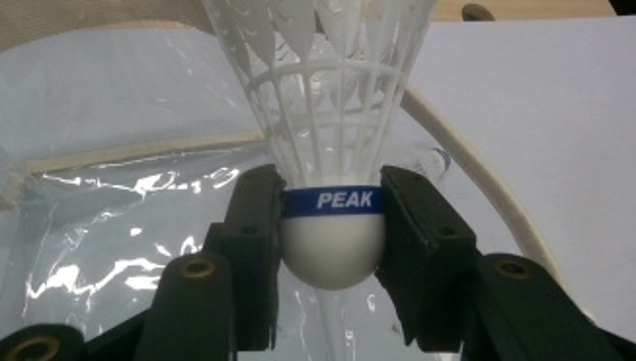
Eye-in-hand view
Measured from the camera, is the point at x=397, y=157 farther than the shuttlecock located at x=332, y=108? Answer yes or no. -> Yes
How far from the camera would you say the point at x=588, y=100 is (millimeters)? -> Roughly 518 mm
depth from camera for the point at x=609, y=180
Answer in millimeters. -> Roughly 481 mm
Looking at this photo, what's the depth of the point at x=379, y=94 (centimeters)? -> Roughly 7.9 cm
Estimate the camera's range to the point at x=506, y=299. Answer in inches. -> Roughly 2.6 in
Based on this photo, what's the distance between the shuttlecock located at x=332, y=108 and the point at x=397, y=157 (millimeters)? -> Roughly 337 mm
